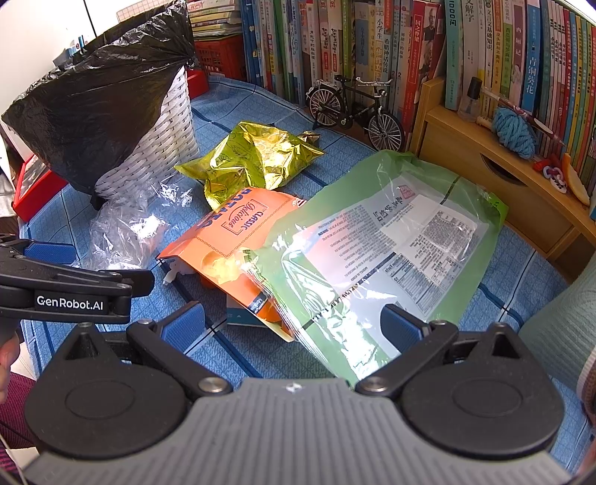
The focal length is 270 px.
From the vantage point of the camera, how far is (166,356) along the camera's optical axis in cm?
6.5

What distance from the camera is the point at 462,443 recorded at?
32 millimetres

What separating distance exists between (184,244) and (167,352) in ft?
0.594

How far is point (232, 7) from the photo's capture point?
36.5 cm

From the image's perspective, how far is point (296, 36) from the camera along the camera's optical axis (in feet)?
1.223

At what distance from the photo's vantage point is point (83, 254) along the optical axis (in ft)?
1.039

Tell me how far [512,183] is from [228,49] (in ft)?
1.718

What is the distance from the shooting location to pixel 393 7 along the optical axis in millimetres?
245

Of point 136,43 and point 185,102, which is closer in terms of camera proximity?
point 136,43

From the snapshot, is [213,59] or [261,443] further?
[213,59]

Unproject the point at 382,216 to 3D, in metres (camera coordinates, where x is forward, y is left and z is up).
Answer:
(0.298, -0.098, 0.023)

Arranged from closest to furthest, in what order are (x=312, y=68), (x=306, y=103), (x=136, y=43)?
1. (x=136, y=43)
2. (x=312, y=68)
3. (x=306, y=103)

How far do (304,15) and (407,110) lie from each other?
22.9cm

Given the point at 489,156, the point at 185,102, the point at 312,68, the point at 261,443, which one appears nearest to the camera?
the point at 261,443

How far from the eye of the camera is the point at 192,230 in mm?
284

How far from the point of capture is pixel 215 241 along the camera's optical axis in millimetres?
232

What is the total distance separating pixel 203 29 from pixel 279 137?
357 millimetres

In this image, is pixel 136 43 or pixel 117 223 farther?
pixel 117 223

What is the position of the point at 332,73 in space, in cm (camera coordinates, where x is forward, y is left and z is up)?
(39.4, -6.1, 26.6)

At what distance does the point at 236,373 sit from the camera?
0.223 meters

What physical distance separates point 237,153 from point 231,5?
0.316m

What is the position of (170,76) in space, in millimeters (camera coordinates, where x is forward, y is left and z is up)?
(248, 138, 178)

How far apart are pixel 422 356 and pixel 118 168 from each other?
1.140 ft
